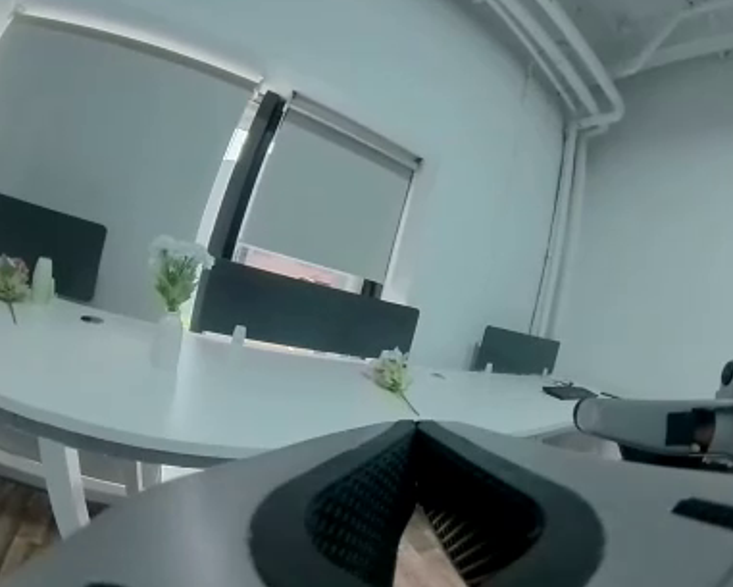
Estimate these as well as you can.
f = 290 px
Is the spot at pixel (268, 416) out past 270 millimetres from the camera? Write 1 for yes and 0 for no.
1
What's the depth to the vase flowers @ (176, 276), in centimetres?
Roughly 58.2 centimetres.
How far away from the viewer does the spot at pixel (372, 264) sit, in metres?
Around 1.367 metres.
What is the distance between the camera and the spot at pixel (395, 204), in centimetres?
Roughly 137.5 centimetres from the viewpoint.
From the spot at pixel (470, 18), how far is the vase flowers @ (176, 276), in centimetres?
That's roughly 195.3 centimetres.
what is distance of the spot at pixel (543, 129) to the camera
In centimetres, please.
Estimated at 157.8 centimetres.
